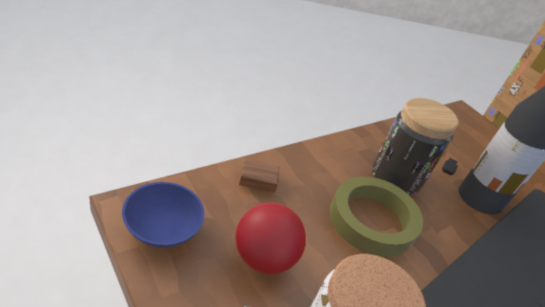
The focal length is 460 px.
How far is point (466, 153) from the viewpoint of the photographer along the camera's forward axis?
732mm

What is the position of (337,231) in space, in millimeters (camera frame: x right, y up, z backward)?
(76, -92, -557)

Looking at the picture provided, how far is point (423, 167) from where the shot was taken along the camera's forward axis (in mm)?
594

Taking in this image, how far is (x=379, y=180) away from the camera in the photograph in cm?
60.6

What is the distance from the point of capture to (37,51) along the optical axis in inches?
85.80

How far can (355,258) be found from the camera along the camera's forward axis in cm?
37.1

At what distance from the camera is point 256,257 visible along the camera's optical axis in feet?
1.479

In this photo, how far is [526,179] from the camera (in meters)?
0.601

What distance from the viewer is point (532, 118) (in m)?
0.553

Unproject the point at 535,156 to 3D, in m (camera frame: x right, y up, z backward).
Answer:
(0.303, -0.004, -0.571)

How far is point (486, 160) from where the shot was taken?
24.02 inches

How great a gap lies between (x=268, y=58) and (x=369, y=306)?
7.592 ft

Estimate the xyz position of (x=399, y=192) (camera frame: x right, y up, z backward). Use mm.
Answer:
(158, -49, -598)
